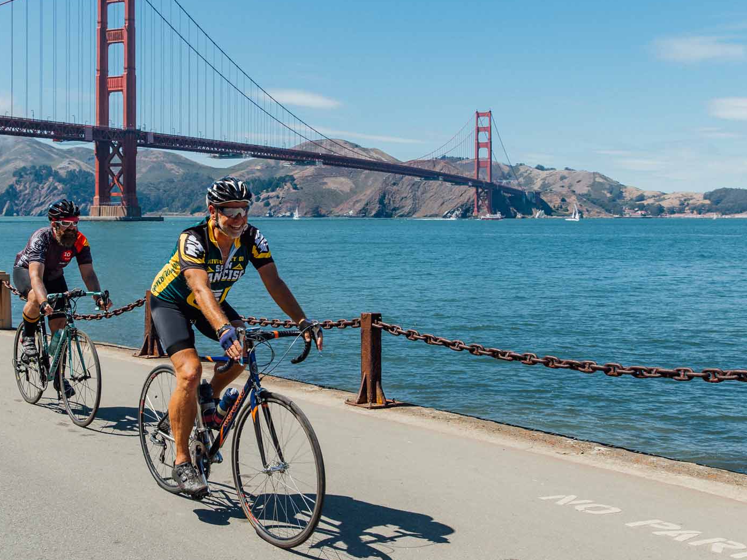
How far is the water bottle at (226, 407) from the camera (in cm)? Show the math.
Endpoints: (237, 389), (217, 423)
Real size: about 20.4 cm
Size in the image = sqrt((237 - 217)^2 + (423 - 389)^2) = 39 px
Focal length: about 830 px
Distance from the camera = focal length * real size / size in the image = 830 * 20.4 / 39 = 434.2 cm
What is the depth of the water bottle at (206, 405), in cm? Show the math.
Endpoints: (203, 380), (211, 426)
Real size: about 24.7 cm
Size in the image = sqrt((211 - 203)^2 + (426 - 380)^2) = 47 px
Distance from the camera = focal length * real size / size in the image = 830 * 24.7 / 47 = 436.2 cm
